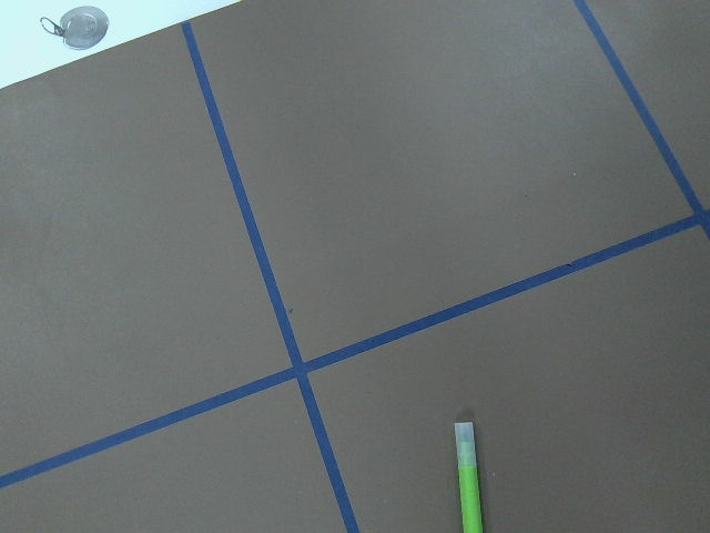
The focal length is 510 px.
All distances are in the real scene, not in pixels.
The direct distance between point (492, 345) and point (112, 194) works out to four hundred three millimetres.
Along the camera's viewing axis, point (492, 345) is four hundred sixty-nine millimetres out.
The actual distance between point (231, 36) and point (495, 140) is close to three hundred four millimetres.
